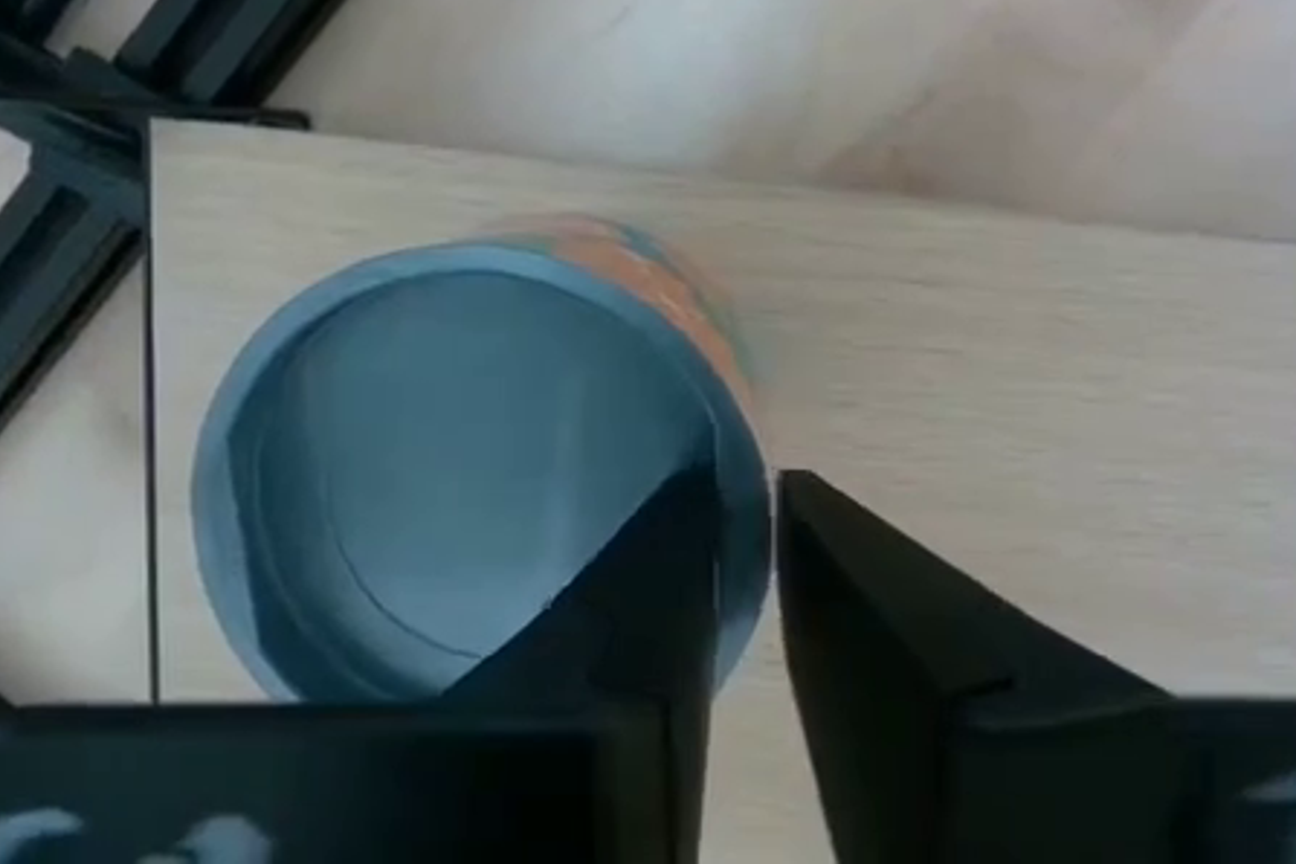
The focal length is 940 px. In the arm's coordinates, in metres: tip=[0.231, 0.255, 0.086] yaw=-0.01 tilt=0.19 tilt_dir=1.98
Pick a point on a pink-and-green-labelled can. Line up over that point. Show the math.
Pink-and-green-labelled can: pixel (491, 381)
Spot straight below the gripper: (738, 418)
Error right in the image: about -0.028 m
Error up in the image: about 0.016 m
Image right, in the arm's axes = (cos(yaw), sin(yaw)) = (cos(-0.01), sin(-0.01)) = (1.000, -0.010)
Image up, in the arm's axes = (-sin(yaw), cos(yaw)) = (0.010, 1.000)
Move = error right * image right + error up * image up = -0.028 * (1.000, -0.010) + 0.016 * (0.010, 1.000) = (-0.028, 0.016) m
Target = tip + move = (0.231, 0.255) + (-0.028, 0.016) = (0.203, 0.271) m
Distance to move = sqrt((-0.028)^2 + 0.016^2) = 0.032 m
Already lined up (within 0.02 m)? 0.032 >= 0.02, so no
